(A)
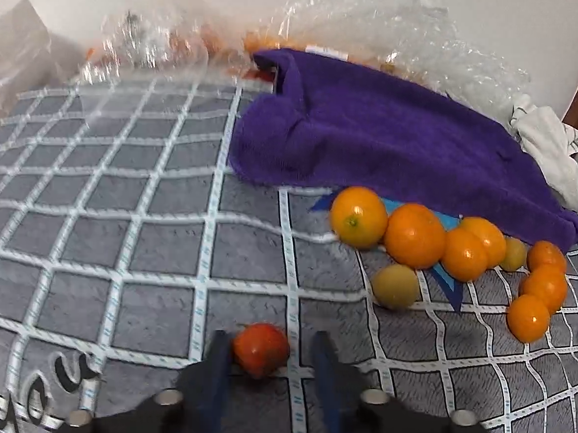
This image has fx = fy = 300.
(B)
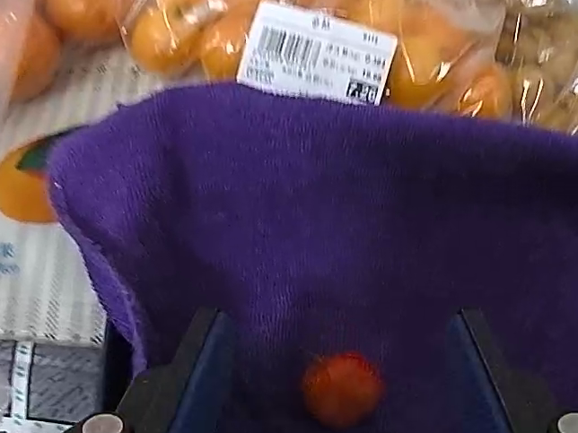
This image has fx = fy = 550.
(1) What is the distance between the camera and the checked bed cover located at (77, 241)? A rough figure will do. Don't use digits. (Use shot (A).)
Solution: Six inches
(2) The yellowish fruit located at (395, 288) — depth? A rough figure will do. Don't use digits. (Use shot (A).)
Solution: Five inches
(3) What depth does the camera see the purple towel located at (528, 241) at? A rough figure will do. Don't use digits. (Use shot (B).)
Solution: Eight inches
